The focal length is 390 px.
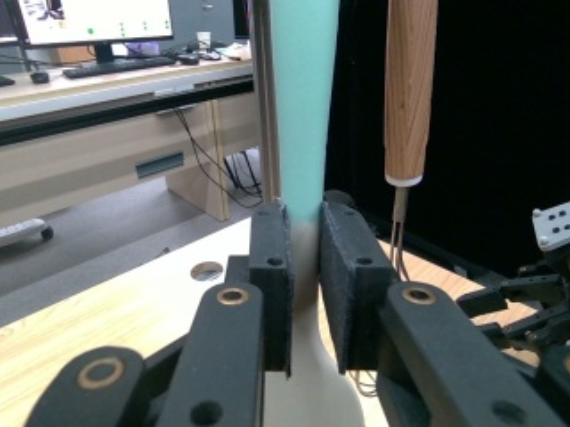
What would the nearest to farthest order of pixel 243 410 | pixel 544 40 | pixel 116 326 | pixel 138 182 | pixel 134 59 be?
pixel 243 410 < pixel 116 326 < pixel 544 40 < pixel 138 182 < pixel 134 59

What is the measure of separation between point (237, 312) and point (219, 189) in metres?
1.765

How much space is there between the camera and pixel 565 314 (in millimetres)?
297

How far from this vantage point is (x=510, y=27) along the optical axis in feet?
3.030

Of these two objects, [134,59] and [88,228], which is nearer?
[134,59]

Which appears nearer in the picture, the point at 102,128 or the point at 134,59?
the point at 102,128

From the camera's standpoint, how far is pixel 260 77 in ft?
0.561

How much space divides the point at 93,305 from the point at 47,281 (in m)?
1.228

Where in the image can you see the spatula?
(305,107)

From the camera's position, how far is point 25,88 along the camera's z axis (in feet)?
4.124

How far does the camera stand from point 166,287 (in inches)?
21.38

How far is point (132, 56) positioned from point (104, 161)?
2.006ft

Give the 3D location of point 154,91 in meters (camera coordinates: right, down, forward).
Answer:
(-0.480, -0.446, 1.386)

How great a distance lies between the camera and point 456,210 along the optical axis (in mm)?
1189

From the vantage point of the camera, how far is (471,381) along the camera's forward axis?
53 mm

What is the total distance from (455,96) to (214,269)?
0.858 metres

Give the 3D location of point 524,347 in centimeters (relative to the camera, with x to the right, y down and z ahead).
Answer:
(18.7, 10.5, 31.1)

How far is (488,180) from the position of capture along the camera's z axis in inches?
42.68

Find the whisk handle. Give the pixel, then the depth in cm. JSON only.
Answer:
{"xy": [408, 80], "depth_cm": 14.7}
